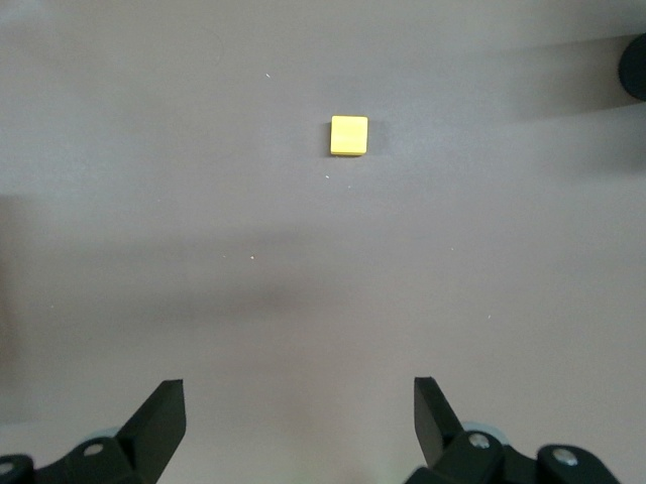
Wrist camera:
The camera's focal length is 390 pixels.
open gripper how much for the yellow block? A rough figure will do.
I'd put it at 5 cm.
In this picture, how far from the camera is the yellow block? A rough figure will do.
Looks like 54 cm.
